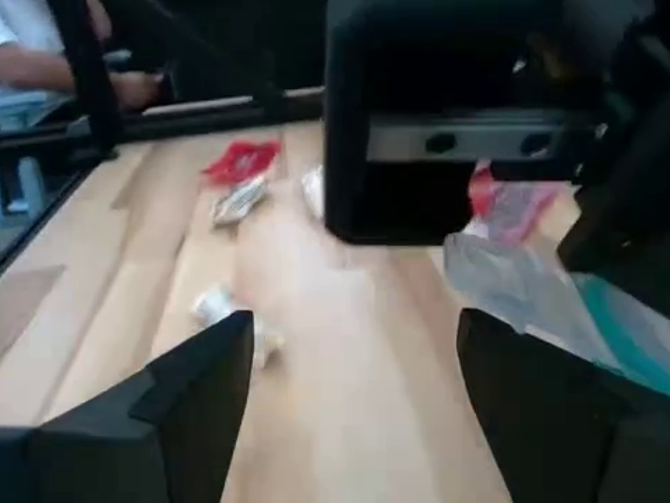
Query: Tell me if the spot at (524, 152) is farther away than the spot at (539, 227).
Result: nope
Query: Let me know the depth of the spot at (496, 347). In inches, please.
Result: 3.5
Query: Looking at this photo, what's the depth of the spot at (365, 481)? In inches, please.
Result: 7.1
